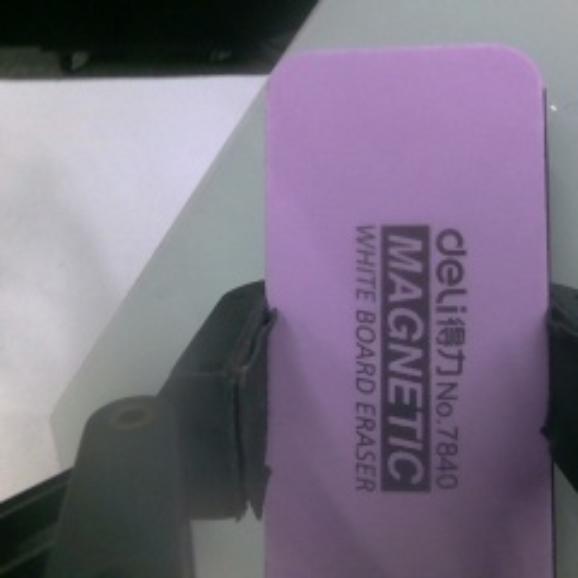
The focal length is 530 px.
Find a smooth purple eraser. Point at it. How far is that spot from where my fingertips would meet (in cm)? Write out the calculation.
Where the fingertips would meet: at (397, 319), depth ≈ 11.2 cm
Smooth purple eraser: at (410, 463), depth ≈ 8.6 cm
Forward = object depth − fingertip depth = 8.6 − 11.2 = -2.6 cm
Right of the fingertips ≈ 0.0 cm
Down from the fingertips ≈ 2.2 cm
Straight-line distance = √(forward² + right² + down²) = √((-2.6)² + 0.0² + 2.2²) = 3.4 cm
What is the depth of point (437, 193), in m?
0.087
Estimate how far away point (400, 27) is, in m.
0.135
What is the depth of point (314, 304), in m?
0.089
